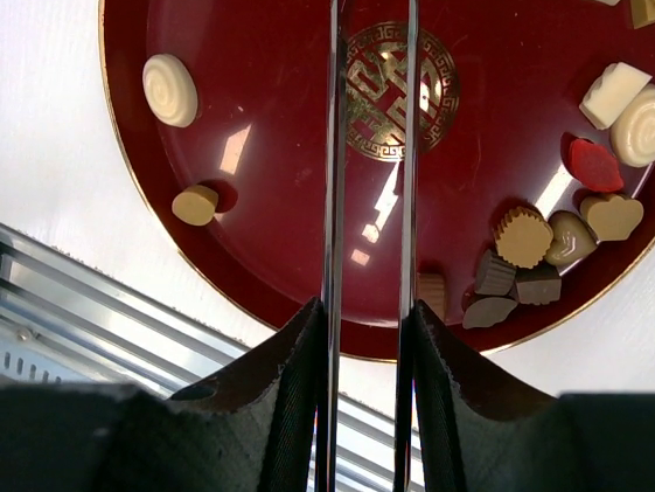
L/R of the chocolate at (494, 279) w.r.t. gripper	Right
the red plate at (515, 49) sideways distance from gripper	71mm right
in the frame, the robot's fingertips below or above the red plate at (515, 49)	Below
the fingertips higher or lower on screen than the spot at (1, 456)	Higher
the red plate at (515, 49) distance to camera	224mm
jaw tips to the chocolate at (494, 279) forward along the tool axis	68mm
